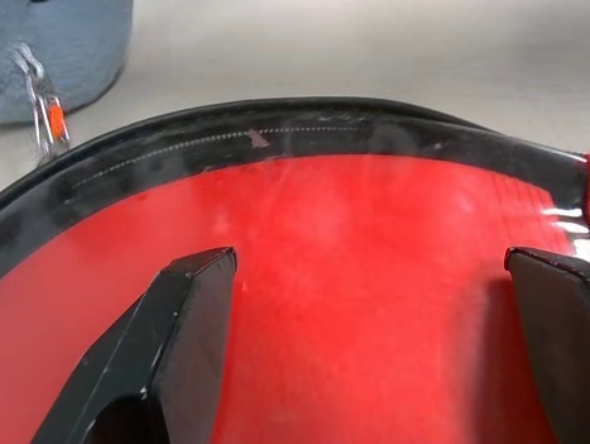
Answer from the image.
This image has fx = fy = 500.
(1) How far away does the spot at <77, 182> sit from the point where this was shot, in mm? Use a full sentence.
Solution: Measured from the camera, the spot at <77, 182> is 138 millimeters away.
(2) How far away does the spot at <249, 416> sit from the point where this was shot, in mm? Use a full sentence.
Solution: Measured from the camera, the spot at <249, 416> is 92 millimeters away.
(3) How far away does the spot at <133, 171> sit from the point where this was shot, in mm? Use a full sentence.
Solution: Measured from the camera, the spot at <133, 171> is 140 millimeters away.
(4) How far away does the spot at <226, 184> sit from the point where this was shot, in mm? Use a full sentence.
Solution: Measured from the camera, the spot at <226, 184> is 136 millimeters away.
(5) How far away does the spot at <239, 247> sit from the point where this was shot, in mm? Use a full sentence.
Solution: Measured from the camera, the spot at <239, 247> is 121 millimeters away.
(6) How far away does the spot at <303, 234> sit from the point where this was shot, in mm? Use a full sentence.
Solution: Measured from the camera, the spot at <303, 234> is 119 millimeters away.
